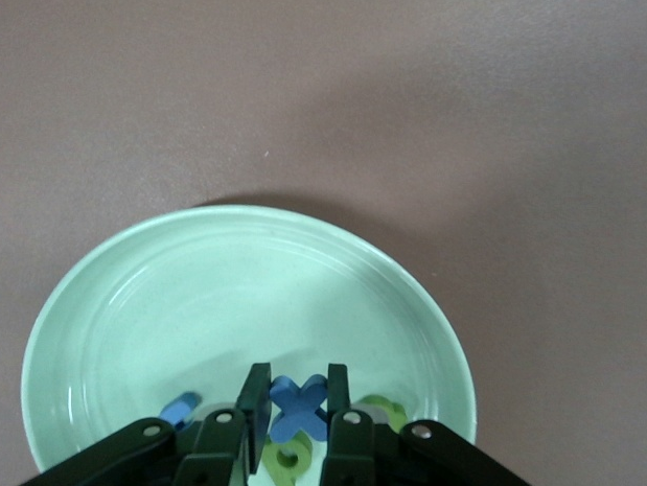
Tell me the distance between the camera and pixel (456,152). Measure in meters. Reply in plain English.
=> Around 0.175 m.
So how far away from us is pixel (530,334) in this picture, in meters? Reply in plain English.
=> Estimated at 0.193 m.
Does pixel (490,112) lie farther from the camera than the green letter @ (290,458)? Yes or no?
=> no
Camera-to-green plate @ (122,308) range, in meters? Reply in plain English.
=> The camera is 0.187 m from the green plate @ (122,308).
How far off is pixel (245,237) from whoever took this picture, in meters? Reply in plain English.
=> Estimated at 0.176 m.
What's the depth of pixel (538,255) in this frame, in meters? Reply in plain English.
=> It's about 0.184 m away.
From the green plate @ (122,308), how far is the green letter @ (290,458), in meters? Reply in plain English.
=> I'd say 0.110 m.
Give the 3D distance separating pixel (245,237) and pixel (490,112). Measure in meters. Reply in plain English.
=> My estimate is 0.117 m.
